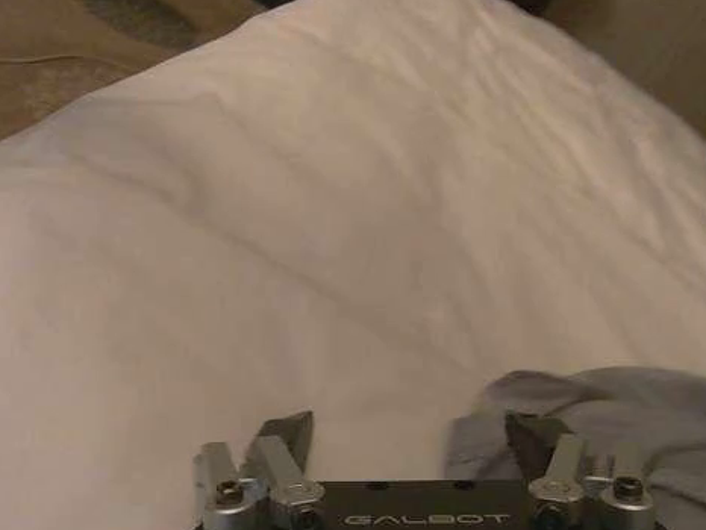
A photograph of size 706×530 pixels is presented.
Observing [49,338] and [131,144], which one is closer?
[49,338]

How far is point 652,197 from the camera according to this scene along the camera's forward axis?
67.0 cm

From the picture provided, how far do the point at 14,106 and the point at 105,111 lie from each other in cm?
119.7

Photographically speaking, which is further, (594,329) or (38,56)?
(38,56)

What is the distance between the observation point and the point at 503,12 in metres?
1.212

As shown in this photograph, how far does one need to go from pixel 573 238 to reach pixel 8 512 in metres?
0.401

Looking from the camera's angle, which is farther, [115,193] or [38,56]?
[38,56]

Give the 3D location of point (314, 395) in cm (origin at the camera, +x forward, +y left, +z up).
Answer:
(23.0, 1.5, -5.1)

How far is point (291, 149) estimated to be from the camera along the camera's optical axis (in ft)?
1.196

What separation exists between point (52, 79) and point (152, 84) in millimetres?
1283

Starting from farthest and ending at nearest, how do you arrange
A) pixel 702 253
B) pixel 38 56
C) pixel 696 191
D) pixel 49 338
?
pixel 38 56 → pixel 696 191 → pixel 702 253 → pixel 49 338

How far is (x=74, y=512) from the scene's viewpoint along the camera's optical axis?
158mm

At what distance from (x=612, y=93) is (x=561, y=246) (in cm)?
85.7

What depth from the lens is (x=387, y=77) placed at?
522mm

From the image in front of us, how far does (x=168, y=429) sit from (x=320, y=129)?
253 millimetres

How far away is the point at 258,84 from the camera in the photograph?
0.410 meters

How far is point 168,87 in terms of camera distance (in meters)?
0.375

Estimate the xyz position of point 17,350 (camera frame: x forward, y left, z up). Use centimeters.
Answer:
(18.6, 10.3, -2.7)

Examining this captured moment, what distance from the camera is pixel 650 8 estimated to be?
2.992m

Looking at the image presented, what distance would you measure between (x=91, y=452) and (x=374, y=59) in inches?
17.97

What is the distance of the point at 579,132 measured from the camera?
73.3 cm

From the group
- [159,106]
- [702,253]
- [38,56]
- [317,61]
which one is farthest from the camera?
[38,56]

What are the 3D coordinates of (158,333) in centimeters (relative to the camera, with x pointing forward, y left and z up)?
(21.6, 7.0, -2.5)
